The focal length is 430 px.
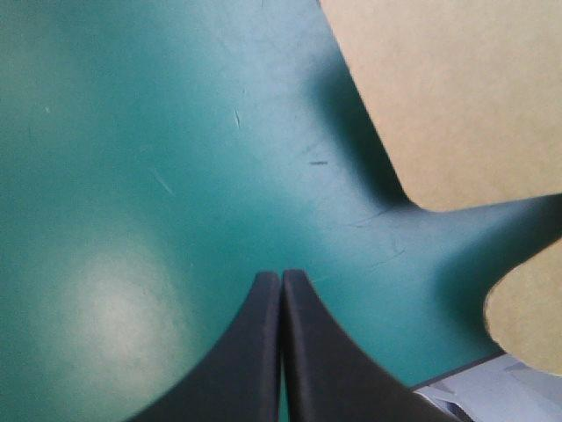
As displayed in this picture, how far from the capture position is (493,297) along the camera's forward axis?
209 mm

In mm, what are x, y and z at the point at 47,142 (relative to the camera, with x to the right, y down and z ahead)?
(-128, -26, 244)

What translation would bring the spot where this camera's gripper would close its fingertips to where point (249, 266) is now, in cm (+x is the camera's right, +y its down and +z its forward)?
(-1.7, 1.0, 11.4)

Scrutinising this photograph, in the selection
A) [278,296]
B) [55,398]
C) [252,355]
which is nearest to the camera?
[252,355]

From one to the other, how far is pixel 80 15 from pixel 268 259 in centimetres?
17.5

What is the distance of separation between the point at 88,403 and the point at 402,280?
0.583 feet

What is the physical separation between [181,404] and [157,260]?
0.594 feet

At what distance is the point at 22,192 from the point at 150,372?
0.396 feet

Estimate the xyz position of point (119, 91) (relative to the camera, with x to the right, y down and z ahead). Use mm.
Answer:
(-89, -55, 245)

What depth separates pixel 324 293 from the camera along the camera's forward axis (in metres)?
0.23

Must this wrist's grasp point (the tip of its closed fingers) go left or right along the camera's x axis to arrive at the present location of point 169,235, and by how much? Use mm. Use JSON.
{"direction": "left", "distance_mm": 60}

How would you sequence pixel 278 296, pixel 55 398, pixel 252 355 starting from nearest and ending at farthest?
pixel 252 355 < pixel 278 296 < pixel 55 398

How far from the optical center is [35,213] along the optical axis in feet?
0.79

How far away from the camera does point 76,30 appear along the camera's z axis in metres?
0.25

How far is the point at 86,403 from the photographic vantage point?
23.0 centimetres

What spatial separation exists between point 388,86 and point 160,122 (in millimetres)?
127

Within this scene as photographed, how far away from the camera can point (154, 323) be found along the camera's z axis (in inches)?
9.16

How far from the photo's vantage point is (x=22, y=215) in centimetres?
24.0

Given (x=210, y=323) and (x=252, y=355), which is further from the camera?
(x=210, y=323)

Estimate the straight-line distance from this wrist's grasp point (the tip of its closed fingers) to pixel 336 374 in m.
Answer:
0.05

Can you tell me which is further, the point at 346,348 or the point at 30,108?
the point at 30,108

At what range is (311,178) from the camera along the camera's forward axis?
0.778 ft

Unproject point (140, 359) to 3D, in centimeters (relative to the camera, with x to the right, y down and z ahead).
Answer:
(-7.2, 9.0, 23.1)

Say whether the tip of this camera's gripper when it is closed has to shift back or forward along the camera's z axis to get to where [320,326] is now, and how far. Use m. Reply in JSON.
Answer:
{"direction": "back", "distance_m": 0.034}

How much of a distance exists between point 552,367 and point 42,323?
0.811 ft

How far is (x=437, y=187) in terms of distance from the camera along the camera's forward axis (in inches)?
7.48

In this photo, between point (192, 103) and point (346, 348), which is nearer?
point (346, 348)
